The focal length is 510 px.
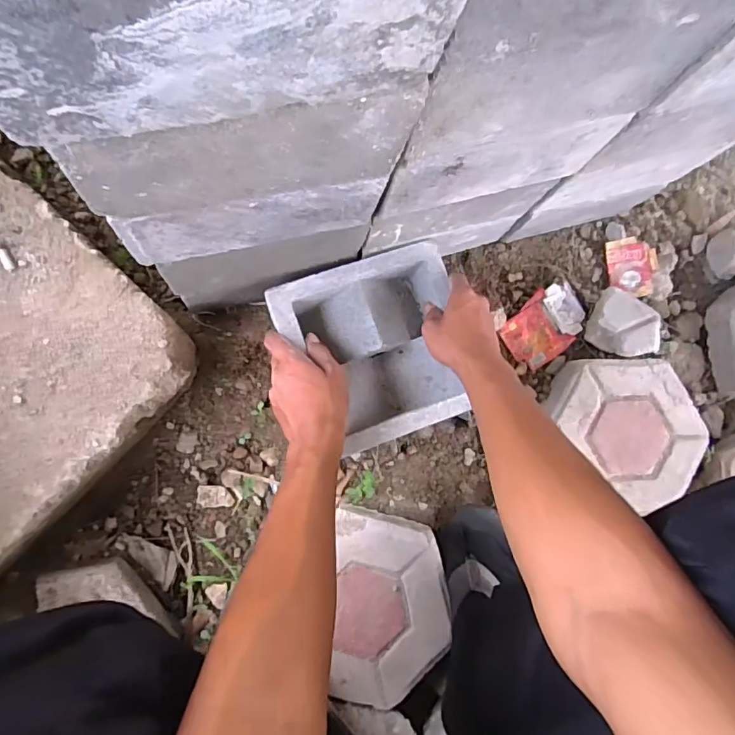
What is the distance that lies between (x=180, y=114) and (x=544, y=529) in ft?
1.01

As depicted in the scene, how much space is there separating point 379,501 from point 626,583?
399 mm

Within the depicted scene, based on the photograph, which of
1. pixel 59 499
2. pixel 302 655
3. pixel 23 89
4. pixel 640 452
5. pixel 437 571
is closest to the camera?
pixel 23 89

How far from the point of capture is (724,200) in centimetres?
73.2

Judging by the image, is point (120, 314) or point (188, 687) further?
point (120, 314)

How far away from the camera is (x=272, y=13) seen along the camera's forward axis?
0.20 meters

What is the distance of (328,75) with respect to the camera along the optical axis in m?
0.24

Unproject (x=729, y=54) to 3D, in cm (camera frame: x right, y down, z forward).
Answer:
(24.1, -20.8, 33.9)

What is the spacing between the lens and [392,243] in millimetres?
567

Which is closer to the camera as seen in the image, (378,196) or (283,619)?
(283,619)

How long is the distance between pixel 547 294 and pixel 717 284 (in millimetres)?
255

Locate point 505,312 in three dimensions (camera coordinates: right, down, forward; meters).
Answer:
(0.188, -0.075, 0.694)

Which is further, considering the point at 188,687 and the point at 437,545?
the point at 437,545

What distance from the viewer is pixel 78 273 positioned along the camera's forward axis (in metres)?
0.53

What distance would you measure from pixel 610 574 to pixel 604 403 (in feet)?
1.33

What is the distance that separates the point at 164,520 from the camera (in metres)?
0.63

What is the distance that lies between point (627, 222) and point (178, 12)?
703 mm

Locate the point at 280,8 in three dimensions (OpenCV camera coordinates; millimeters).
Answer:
(-33, -136, 194)

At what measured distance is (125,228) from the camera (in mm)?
352

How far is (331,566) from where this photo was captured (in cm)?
39.0

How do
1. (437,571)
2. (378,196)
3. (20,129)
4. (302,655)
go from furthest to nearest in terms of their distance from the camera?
1. (437,571)
2. (378,196)
3. (302,655)
4. (20,129)

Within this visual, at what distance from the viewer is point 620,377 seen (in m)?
0.65

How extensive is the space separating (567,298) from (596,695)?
0.52 metres
